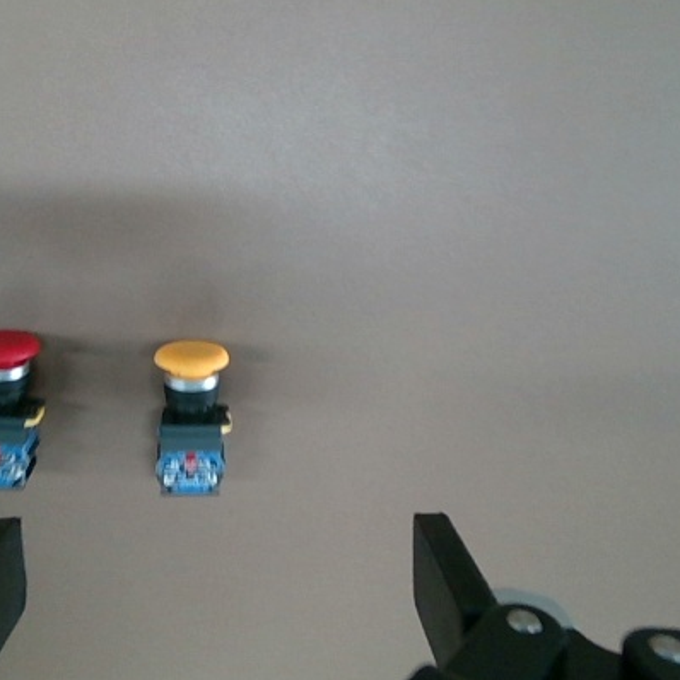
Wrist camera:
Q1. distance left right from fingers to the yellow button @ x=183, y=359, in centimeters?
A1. Left: 3 cm.

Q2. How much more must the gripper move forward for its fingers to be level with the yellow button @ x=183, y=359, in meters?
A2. Approximately 0.19 m.

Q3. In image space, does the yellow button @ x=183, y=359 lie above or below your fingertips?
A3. Above.

